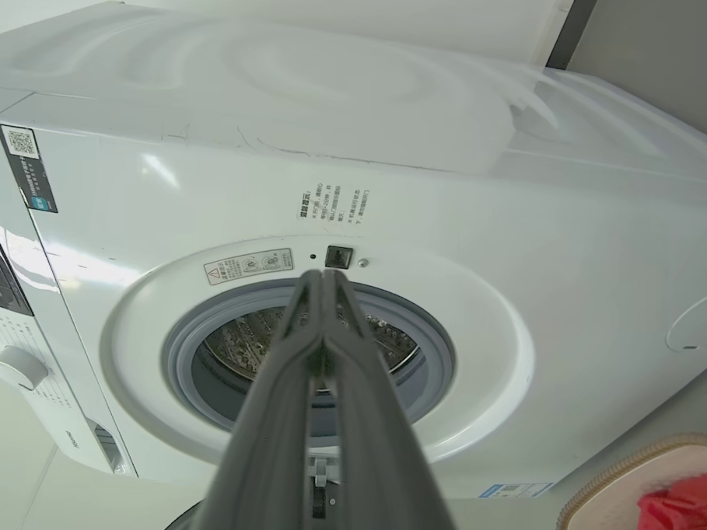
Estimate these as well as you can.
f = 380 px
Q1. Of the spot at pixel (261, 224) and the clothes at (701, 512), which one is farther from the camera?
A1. The farther one is the clothes at (701, 512).

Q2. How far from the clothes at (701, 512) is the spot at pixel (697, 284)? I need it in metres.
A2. It comes to 0.241 metres.

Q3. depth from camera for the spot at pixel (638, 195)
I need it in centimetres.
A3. I'd say 30.6 centimetres.

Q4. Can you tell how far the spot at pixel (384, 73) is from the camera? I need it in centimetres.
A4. That's 47.6 centimetres.

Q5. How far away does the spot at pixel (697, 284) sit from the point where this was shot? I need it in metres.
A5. That's 0.369 metres.

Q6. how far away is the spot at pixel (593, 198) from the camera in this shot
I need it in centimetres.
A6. Looks like 29.7 centimetres.

